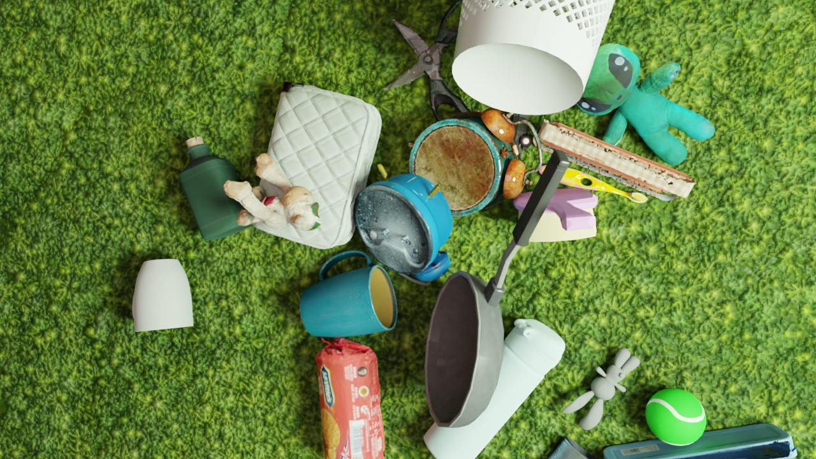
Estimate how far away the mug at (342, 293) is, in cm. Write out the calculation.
Edge pixels: (299, 300), (396, 300)
True size ≈ 12.3 cm
Size in pixels = 396 − 299 = 97 px
Focal length ≈ 580 px
Depth = focal length × true size / size in pixels = 580 × 12.3 / 97 = 73.5 cm
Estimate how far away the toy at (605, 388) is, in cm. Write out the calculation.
Edge pixels: (636, 356), (579, 425)
True size ≈ 11.0 cm
Size in pixels = √((636 − 579)² + (425 − 356)²) = 89 px
Depth = focal length × true size / size in pixels = 580 × 11.0 / 89 = 71.7 cm
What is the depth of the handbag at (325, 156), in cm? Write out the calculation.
Edge pixels: (336, 92), (297, 243)
True size ≈ 19.6 cm
Size in pixels = √((336 − 297)² + (243 − 92)²) = 156 px
Depth = focal length × true size / size in pixels = 580 × 19.6 / 156 = 72.9 cm
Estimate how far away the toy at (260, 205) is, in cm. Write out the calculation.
Edge pixels: (224, 192), (310, 192)
True size ≈ 9.8 cm
Size in pixels = 310 − 224 = 86 px
Depth = focal length × true size / size in pixels = 580 × 9.8 / 86 = 66.1 cm
